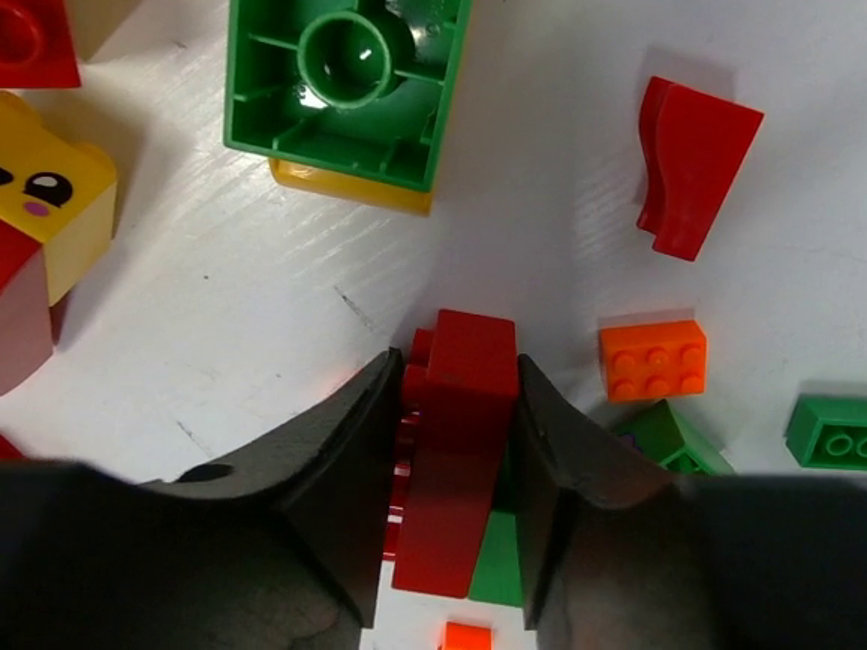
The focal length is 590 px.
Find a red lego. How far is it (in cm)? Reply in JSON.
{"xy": [457, 441], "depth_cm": 12.1}
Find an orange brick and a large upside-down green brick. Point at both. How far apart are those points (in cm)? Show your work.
Orange brick: pixel (655, 361), depth ≈ 14.0 cm
Large upside-down green brick: pixel (357, 44), depth ≈ 8.8 cm
Difference in the image plane ≈ 8.1 cm
Depth difference = 14.0 - 8.8 = 5.2 cm
Total distance = √(difference in the image plane² + depth difference²) = √(8.1² + 5.2²) = 9.6 cm
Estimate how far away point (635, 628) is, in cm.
4.9
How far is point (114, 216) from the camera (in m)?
0.135
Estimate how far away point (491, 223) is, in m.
0.135
